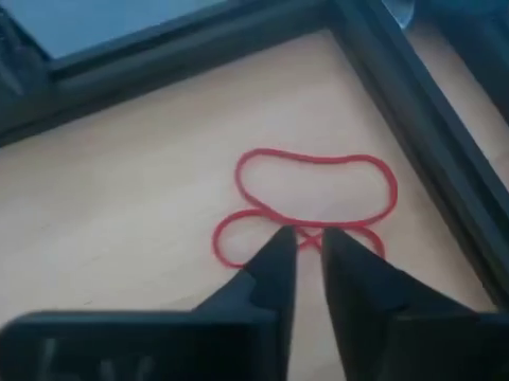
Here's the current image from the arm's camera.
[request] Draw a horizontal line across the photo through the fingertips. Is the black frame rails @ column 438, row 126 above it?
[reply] yes
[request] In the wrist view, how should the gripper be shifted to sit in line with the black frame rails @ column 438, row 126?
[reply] right: 5.6 centimetres, then up: 3.0 centimetres
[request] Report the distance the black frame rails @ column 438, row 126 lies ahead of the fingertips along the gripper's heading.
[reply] 4.7 centimetres
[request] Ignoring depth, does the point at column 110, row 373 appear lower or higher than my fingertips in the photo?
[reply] lower
